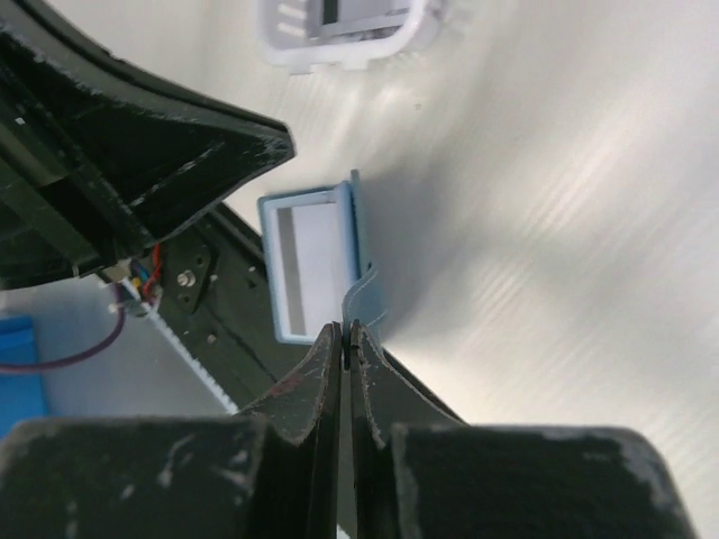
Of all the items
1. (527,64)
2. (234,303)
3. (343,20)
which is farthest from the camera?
(234,303)

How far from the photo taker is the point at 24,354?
1.846 ft

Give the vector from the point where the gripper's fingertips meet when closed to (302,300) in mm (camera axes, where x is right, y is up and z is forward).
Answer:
(-32, 3, 128)

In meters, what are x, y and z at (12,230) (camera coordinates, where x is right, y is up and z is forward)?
(-0.131, 0.016, 0.164)

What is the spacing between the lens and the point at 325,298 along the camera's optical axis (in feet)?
0.883

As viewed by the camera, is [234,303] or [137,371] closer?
[234,303]

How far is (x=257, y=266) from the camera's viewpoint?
325mm

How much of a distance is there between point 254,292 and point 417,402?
262 millimetres

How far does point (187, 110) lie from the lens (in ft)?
0.572

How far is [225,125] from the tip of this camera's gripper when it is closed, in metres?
0.105

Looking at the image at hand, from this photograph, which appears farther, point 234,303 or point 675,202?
point 234,303

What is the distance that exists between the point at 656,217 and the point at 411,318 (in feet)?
0.432

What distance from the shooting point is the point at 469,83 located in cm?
21.9

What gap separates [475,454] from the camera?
0.032 metres

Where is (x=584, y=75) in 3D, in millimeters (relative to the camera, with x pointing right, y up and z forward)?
(99, 86, 190)

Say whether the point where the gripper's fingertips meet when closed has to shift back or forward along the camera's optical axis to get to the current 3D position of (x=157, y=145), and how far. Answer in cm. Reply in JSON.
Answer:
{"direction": "forward", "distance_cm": 2.6}

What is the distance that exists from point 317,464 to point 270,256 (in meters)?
0.246

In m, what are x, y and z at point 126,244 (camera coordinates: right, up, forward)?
(-0.099, 0.012, 0.185)

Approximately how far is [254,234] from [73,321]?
32.9 cm

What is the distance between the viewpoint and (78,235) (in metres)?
0.160

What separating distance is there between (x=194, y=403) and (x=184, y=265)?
13.2 cm

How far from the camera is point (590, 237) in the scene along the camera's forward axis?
7.87 inches

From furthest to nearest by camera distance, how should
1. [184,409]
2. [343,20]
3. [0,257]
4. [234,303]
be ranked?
[184,409] → [234,303] → [343,20] → [0,257]

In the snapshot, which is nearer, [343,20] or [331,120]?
[343,20]

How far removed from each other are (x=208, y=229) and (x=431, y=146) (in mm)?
198

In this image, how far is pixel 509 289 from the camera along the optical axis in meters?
0.225

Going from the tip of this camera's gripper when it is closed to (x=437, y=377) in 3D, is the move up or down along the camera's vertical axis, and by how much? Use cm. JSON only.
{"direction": "down", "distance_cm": 4.1}
